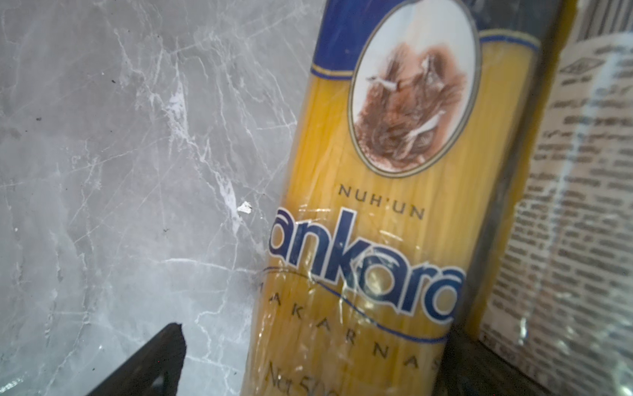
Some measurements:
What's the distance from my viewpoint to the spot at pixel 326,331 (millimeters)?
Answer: 88 mm.
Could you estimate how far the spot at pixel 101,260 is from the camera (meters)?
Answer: 0.16 m.
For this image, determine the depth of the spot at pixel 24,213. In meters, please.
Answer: 0.18 m.
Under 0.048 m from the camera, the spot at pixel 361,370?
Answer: No.
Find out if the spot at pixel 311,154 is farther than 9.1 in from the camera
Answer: No.
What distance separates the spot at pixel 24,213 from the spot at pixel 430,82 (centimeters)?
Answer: 26 cm.
